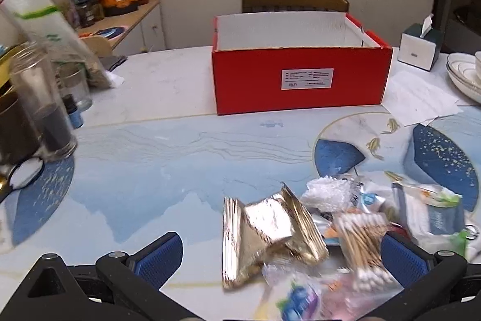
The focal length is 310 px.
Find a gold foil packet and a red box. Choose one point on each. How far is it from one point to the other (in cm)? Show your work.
Gold foil packet: pixel (257, 229), depth ~ 27.8 cm
Red box: pixel (273, 60), depth ~ 42.7 cm
Offset in the image plane ~ 20.7 cm
Depth offset = 42.7 - 27.8 = 14.9 cm
Distance = sqrt(offset in the image plane**2 + depth offset**2) = sqrt(20.7**2 + 14.9**2) = 25.5 cm
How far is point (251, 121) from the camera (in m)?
0.470
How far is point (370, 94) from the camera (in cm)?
49.9
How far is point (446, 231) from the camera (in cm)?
23.8
